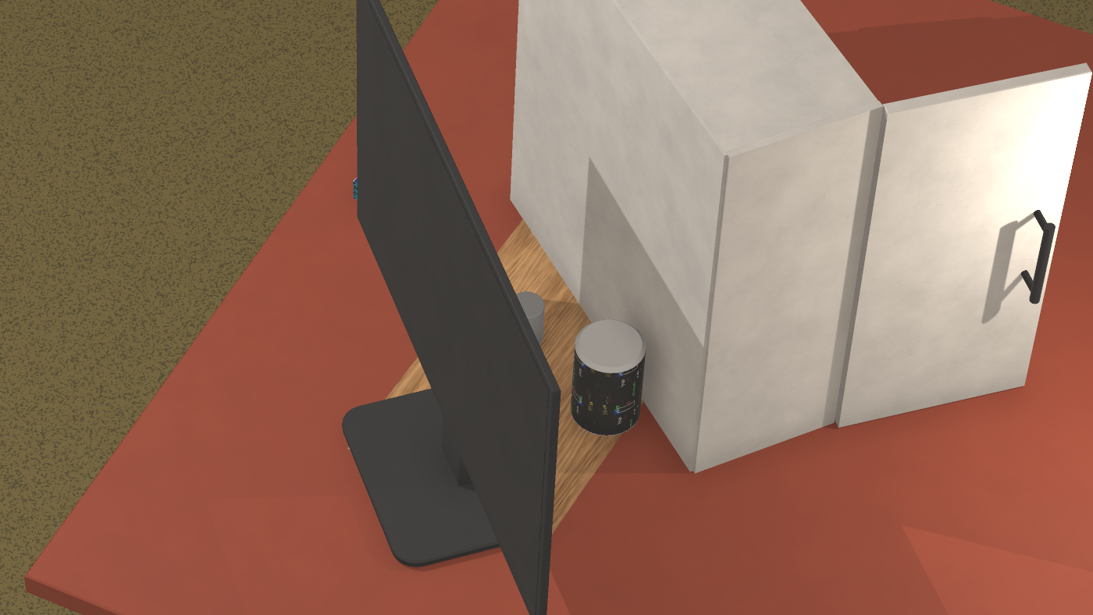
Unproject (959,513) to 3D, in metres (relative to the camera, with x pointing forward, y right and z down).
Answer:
(3.595, 0.431, 0.214)

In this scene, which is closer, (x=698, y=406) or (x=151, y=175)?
(x=698, y=406)

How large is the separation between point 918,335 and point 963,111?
0.328m

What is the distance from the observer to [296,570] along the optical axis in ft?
11.521

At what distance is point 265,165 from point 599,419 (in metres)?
1.528

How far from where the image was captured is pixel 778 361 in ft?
11.623

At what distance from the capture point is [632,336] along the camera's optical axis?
141.49 inches

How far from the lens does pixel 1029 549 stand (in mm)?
3566

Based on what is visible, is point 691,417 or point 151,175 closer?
point 691,417

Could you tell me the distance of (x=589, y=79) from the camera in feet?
11.577

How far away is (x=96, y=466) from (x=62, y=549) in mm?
1137

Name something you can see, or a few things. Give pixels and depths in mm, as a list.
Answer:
- monitor [465,341]: 3355 mm

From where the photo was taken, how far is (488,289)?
322.0 cm

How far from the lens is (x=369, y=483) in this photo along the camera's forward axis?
357.7 cm

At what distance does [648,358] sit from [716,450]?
0.121 meters

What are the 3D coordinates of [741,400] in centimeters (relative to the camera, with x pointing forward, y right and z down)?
(356.1, 20.1, 9.6)

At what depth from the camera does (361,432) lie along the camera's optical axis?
3.623 meters

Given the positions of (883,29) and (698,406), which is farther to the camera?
(883,29)
